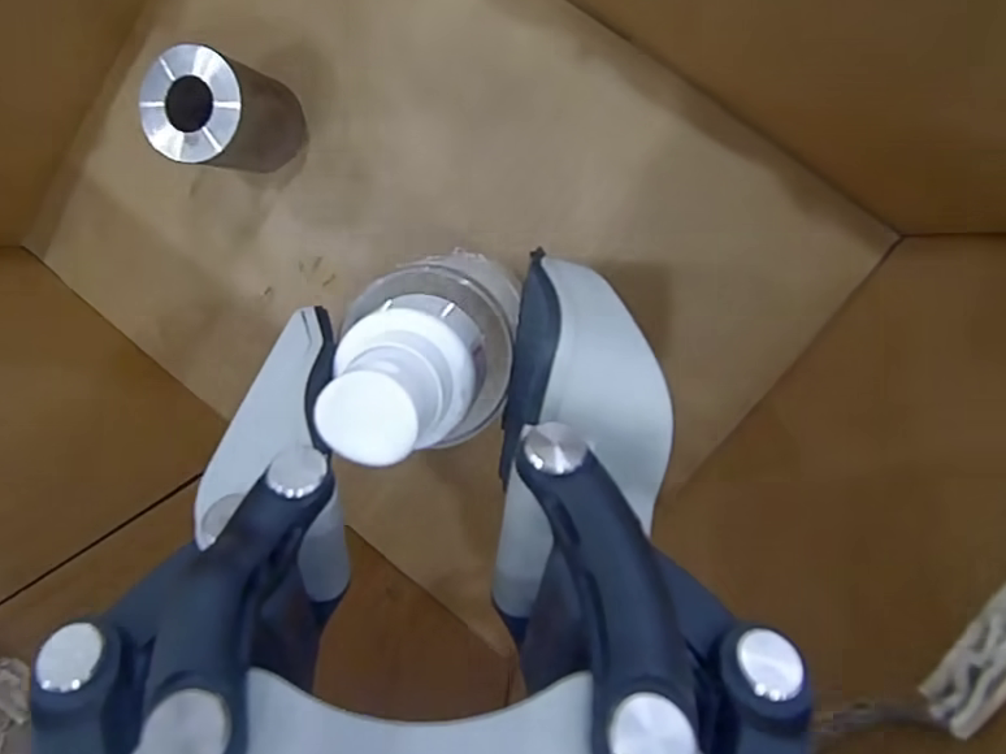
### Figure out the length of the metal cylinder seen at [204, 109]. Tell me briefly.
Somewhere around 2.3 inches.

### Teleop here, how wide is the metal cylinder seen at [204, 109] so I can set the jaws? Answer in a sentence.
I'd say 1.3 inches.

